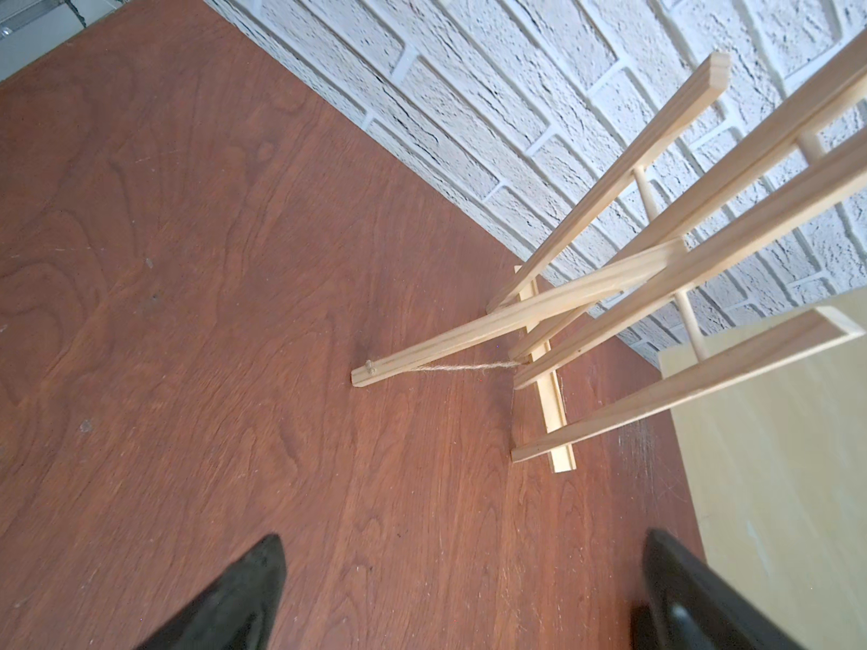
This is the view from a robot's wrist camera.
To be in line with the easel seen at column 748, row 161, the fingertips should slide 15.7 cm to the right.
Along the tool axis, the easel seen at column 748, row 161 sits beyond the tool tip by 16.1 cm.
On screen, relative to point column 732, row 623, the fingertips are higher.
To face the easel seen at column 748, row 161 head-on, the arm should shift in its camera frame up.
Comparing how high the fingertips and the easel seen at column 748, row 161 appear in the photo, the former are lower.
